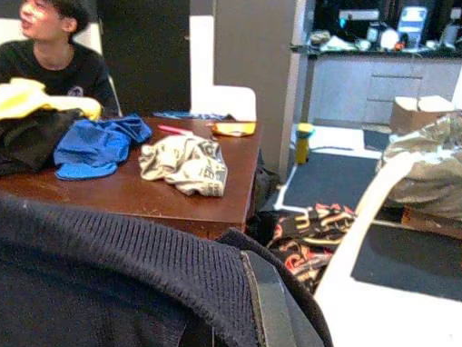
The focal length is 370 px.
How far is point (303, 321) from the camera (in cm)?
7.7
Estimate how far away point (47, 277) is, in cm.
10.6
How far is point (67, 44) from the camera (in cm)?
116.4
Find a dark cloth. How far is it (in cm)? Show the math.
Position in the image: (14, 145)
Edges: (18, 119), (21, 172)
Size in the image = √((21 − 18)² + (172 − 119)²) = 53 px
Physical size ≈ 10.1 cm
Depth = focal length × physical size / size in the image = 370 × 10.1 / 53 = 70.5 cm
